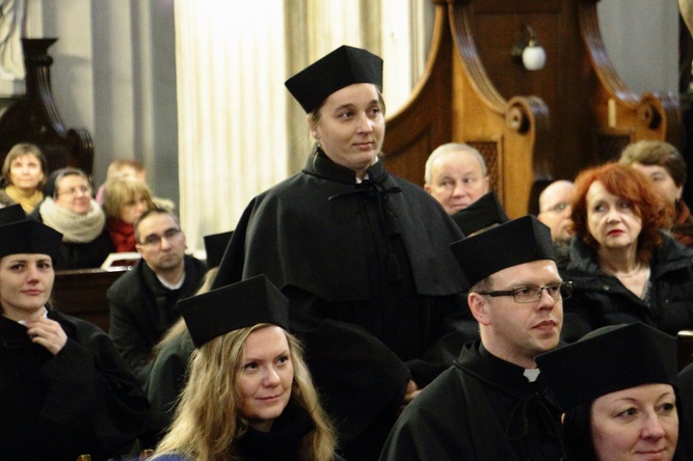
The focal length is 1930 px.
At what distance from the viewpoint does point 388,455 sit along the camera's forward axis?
18.0 ft

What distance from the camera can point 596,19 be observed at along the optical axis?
12.6 meters

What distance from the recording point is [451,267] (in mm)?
6689

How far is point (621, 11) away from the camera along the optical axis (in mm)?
13767

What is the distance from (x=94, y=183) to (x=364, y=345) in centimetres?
1298

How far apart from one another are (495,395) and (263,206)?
1416mm

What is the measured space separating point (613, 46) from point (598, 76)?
57.2 inches

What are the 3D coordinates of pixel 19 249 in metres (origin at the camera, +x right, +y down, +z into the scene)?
(-1.20, 0.07, 7.09)

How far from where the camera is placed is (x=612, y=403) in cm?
449

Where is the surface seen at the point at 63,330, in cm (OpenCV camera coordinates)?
(-106, 38, 726)

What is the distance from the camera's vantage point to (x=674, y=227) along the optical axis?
946cm

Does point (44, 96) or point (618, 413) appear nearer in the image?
point (618, 413)

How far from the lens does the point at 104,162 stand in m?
19.4

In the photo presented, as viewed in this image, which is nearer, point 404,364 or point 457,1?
point 404,364

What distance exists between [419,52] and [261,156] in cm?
171

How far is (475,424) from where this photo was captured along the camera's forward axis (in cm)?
543

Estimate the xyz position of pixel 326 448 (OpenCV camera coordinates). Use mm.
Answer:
(-54, 599, 5313)

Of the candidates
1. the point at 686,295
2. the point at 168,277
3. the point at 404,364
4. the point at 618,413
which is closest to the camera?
the point at 618,413

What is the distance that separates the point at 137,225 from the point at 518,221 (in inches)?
170

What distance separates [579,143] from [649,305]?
15.7 ft

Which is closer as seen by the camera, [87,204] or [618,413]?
[618,413]

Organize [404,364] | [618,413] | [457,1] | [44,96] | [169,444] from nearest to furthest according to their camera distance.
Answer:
1. [618,413]
2. [169,444]
3. [404,364]
4. [457,1]
5. [44,96]

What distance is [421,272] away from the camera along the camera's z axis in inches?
256
